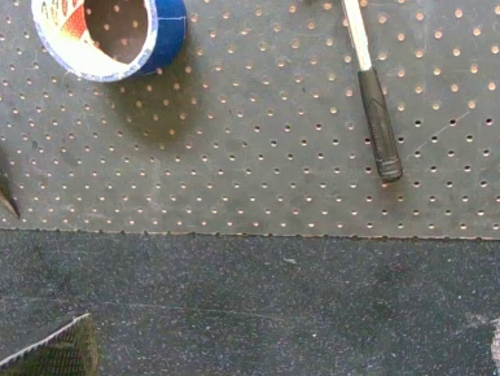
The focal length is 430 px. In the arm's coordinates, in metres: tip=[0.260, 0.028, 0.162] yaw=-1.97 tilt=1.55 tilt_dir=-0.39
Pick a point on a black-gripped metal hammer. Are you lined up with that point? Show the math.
Black-gripped metal hammer: at (363, 60)
Where the gripper would land if lowered vertically: below the image
Offset right in the image: about 0.042 m
Offset up in the image: about 0.238 m
Image right, in the arm's axes = (cos(yaw), sin(yaw)) = (cos(-1.97), sin(-1.97)) = (-0.389, -0.921)
Image up, in the arm's axes = (-sin(yaw), cos(yaw)) = (0.921, -0.389)
Move = offset right * image right + offset up * image up = 0.042 * (-0.389, -0.921) + 0.238 * (0.921, -0.389) = (0.203, -0.131) m
Target = tip + move = (0.260, 0.028) + (0.203, -0.131) = (0.463, -0.103) m
Distance to move = sqrt(0.203^2 + (-0.131)^2) = 0.242 m
Lined up (within 0.02 m)? 0.242 >= 0.02, so no
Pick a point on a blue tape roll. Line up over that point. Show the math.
Blue tape roll: at (108, 9)
Where the gripper would land if lowered vertically: below the image
Offset right in the image: about -0.149 m
Offset up in the image: about 0.279 m
Image right, in the arm's axes = (cos(yaw), sin(yaw)) = (cos(-1.97), sin(-1.97)) = (-0.389, -0.921)
Image up, in the arm's axes = (-sin(yaw), cos(yaw)) = (0.921, -0.389)
Move = offset right * image right + offset up * image up = -0.149 * (-0.389, -0.921) + 0.279 * (0.921, -0.389) = (0.315, 0.029) m
Target = tip + move = (0.260, 0.028) + (0.315, 0.029) = (0.575, 0.057) m
Distance to move = sqrt(0.315^2 + 0.029^2) = 0.316 m
Lined up before the move (within 0.02 m)? 0.316 >= 0.02, so no
